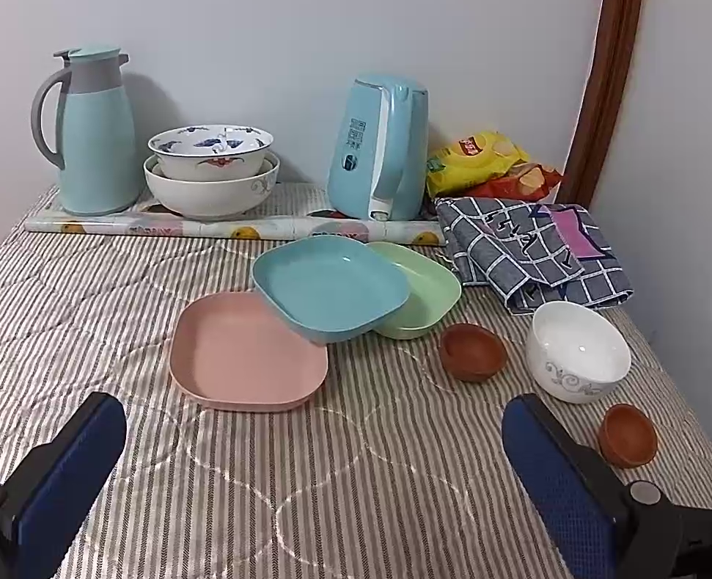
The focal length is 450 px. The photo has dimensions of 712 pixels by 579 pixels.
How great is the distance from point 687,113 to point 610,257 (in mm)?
283

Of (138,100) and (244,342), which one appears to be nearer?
(244,342)

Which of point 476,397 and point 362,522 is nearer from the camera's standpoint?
point 362,522

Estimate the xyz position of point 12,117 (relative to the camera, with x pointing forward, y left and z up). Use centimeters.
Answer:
(56.9, 59.0, 29.5)

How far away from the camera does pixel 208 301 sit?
44.4 cm

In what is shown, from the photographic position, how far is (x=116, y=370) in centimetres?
38.1

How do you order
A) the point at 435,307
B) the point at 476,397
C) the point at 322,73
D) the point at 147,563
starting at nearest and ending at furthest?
the point at 147,563 < the point at 476,397 < the point at 435,307 < the point at 322,73

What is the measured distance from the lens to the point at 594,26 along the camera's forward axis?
654 mm

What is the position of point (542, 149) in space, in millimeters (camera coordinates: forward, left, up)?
(799, -369, 268)

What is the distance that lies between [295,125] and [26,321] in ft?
1.654

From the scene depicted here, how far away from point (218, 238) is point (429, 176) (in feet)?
1.099

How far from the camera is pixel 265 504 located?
1.017 ft

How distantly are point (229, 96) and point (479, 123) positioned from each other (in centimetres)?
43.6

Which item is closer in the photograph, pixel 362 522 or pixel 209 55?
pixel 362 522

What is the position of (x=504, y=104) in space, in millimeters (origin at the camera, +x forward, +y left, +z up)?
(733, -274, 327)

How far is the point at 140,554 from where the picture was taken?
10.00 inches

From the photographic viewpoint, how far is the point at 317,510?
31.3 centimetres

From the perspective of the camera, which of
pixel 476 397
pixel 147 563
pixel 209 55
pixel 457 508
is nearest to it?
pixel 147 563

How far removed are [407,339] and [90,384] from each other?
1.048 ft

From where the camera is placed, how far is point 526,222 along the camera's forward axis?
2.002ft

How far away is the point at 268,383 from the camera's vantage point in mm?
399

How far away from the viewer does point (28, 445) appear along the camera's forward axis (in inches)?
11.53

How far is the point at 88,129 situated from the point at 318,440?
0.499m
